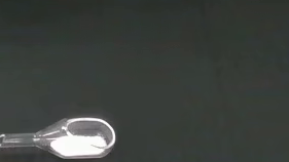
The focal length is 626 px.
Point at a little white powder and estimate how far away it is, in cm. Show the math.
Pixel: (78, 143)
Edges: (50, 146), (105, 146)
Span in pixels = 105 - 50 = 55 px
Actual span ~ 4.9 cm
Depth = focal length * actual span / span in pixels = 626 * 4.9 / 55 = 55.8 cm
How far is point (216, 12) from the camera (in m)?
0.711
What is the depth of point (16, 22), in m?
0.687
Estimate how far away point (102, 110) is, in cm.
60.3
